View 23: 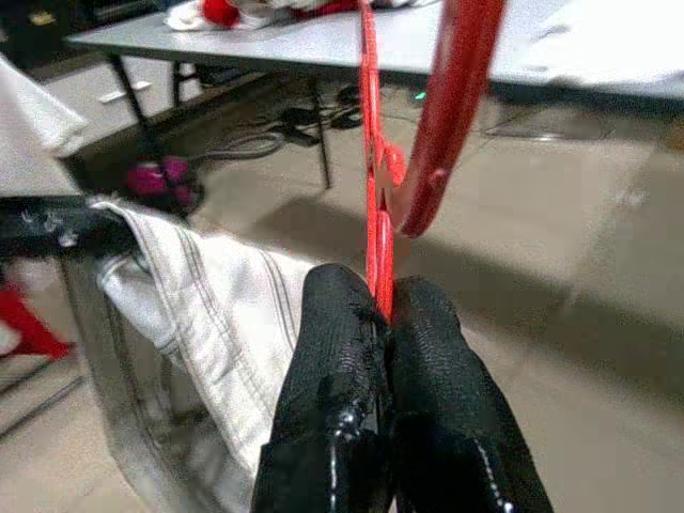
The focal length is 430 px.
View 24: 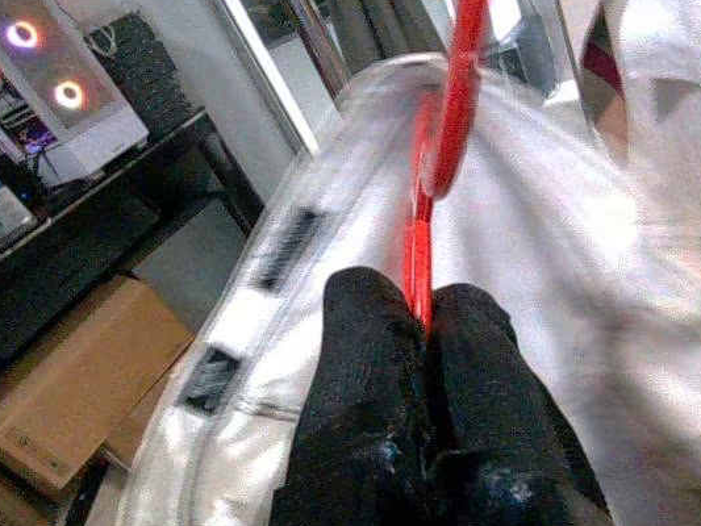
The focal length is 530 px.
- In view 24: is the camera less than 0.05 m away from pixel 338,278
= no
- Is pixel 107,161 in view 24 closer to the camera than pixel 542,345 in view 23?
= no
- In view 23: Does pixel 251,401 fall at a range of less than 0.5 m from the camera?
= yes
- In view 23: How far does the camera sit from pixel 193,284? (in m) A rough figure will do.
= 0.26
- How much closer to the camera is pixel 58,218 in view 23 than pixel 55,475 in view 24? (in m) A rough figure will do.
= 0.92
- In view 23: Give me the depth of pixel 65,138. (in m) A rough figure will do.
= 0.90
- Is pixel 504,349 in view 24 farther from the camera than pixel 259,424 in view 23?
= no
